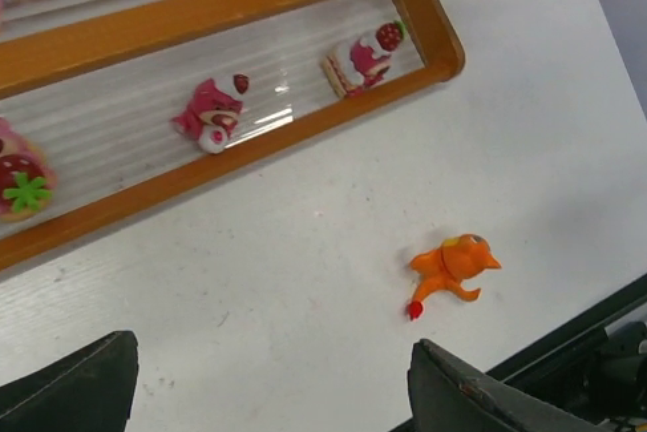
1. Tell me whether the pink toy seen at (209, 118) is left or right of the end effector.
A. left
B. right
A.
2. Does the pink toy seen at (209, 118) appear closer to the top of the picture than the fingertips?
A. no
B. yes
B.
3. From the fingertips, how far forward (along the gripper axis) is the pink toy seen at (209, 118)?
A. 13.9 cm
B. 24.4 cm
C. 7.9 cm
B.
